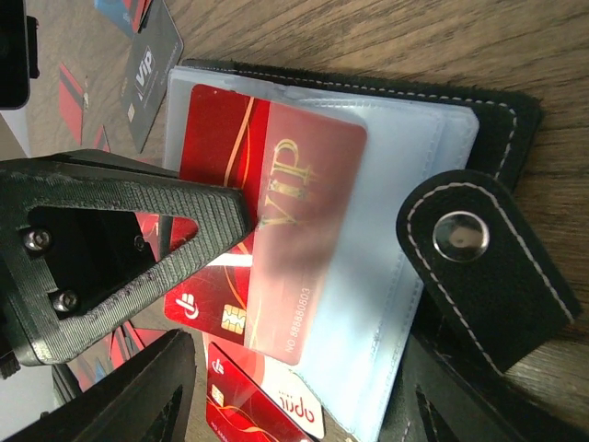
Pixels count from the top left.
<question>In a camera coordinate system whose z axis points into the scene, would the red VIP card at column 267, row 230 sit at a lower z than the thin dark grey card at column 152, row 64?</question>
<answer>Yes.</answer>
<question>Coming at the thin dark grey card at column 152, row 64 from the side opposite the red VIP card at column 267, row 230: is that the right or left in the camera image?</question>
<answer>Left.</answer>
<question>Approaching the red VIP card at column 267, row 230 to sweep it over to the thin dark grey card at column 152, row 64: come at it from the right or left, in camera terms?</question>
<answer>Right.</answer>
